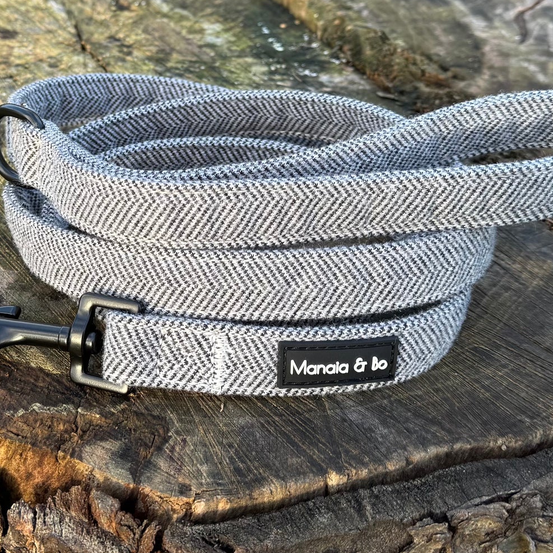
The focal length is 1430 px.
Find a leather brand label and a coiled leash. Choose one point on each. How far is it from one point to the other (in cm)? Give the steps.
Leather brand label: at (336, 362), depth ≈ 45.6 cm
Coiled leash: at (270, 224), depth ≈ 46.4 cm
Difference across the image ≈ 4.8 cm
Depth difference = 46.4 - 45.6 = 0.8 cm
Total distance = √(difference across the image² + depth difference²) = √(4.8² + 0.8²) = 4.9 cm
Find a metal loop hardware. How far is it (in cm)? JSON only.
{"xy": [25, 333], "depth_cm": 45.4}
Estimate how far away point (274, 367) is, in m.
0.457
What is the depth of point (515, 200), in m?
0.461
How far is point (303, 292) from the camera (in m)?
0.463
